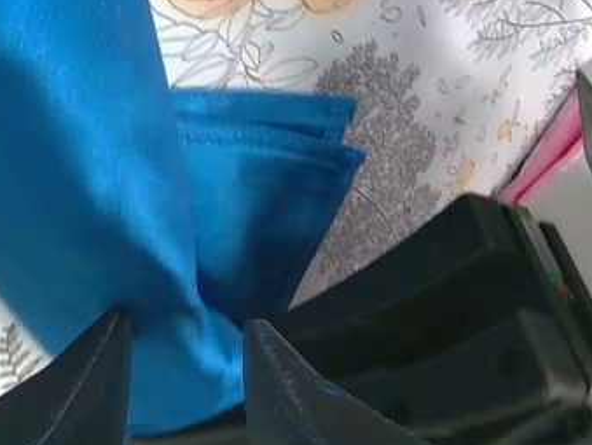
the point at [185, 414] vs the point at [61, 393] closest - The point at [61, 393].
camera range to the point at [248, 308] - 24 cm.
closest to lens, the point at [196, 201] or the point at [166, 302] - The point at [166, 302].
